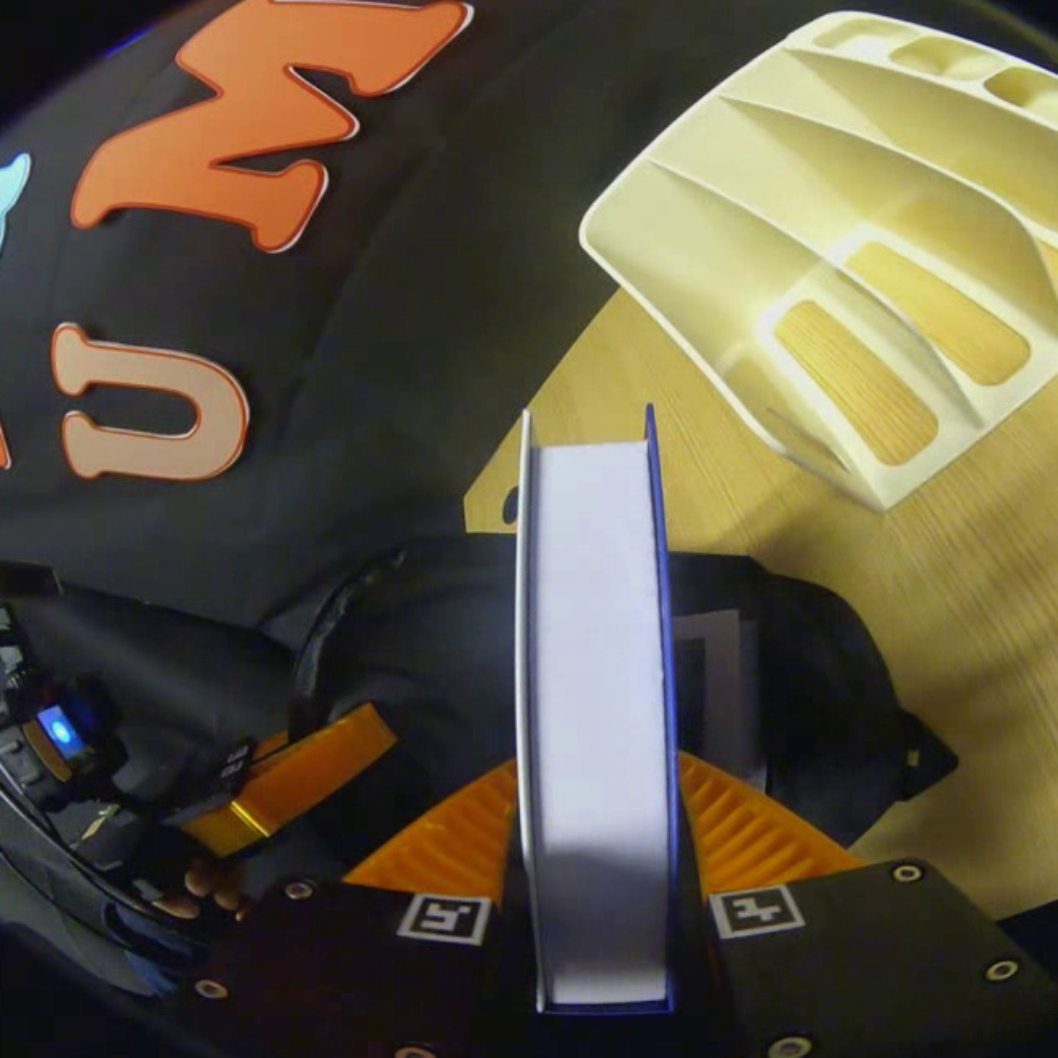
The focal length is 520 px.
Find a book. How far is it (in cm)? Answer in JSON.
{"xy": [594, 713], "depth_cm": 10.8}
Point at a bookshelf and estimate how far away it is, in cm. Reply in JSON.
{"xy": [890, 219], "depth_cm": 27.4}
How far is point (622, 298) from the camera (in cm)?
58.1
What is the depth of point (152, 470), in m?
0.56
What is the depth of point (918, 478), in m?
0.27
